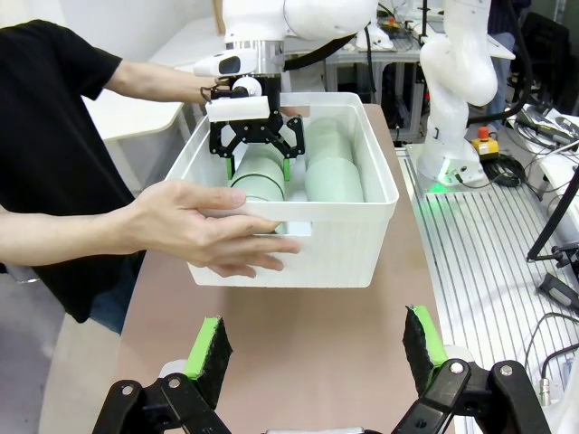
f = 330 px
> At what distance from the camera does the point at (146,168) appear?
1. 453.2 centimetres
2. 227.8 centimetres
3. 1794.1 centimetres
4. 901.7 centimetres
2
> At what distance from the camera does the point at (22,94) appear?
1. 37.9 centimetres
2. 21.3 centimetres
1
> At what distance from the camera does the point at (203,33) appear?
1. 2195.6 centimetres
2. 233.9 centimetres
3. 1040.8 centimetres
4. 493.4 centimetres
2
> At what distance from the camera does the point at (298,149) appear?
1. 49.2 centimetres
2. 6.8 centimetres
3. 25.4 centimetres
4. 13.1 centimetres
1
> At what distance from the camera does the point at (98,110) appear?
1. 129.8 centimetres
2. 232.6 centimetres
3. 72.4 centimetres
1
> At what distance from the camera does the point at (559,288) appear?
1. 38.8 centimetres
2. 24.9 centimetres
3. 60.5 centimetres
3
